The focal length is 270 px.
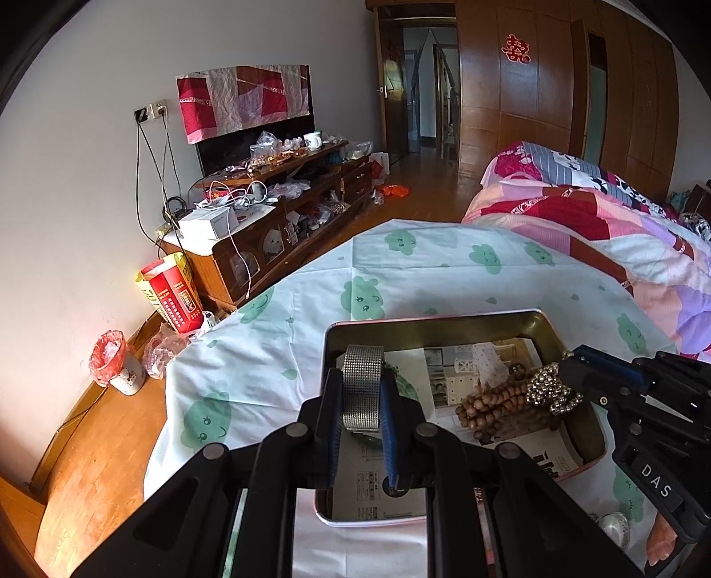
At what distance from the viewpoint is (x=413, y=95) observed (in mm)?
3130

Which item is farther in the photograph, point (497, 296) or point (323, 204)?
point (323, 204)

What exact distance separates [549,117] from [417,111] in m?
2.452

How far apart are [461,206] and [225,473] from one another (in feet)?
7.528

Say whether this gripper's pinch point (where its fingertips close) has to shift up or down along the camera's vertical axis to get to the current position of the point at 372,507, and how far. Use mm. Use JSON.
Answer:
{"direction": "down", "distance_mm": 100}

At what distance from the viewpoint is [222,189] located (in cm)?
107.0

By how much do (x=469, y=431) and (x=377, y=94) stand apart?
3.139 metres

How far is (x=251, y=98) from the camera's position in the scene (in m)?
1.013

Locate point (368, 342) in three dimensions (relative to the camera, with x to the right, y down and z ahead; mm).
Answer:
(9, 31, 234)

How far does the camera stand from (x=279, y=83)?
1113mm

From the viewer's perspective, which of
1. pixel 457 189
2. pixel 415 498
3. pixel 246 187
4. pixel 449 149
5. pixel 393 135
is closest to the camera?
pixel 415 498

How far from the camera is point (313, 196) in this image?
1.371 metres

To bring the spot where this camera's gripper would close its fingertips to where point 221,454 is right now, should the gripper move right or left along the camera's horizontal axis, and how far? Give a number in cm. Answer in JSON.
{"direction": "left", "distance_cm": 4.0}

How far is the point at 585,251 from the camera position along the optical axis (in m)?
0.397

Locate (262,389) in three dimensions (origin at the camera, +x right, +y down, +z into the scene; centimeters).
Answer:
(-8.1, 7.1, 21.4)

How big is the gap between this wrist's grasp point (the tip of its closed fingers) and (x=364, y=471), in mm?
89

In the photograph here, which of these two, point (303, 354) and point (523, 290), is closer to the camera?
point (303, 354)

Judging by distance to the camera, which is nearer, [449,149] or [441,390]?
[441,390]

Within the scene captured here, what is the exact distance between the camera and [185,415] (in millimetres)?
183

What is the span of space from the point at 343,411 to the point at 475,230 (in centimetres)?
37.0

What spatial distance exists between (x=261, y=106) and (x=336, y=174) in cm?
61.5

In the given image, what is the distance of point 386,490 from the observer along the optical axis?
0.510 ft

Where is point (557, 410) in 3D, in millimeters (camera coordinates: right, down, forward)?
(128, 67, 132)

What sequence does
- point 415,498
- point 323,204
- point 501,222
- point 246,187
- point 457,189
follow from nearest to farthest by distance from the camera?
point 415,498 → point 501,222 → point 246,187 → point 323,204 → point 457,189

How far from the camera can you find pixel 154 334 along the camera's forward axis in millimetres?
1070

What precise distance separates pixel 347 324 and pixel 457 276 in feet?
0.564

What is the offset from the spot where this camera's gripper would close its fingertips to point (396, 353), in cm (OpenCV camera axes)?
(3.5, 0.8, 11.2)
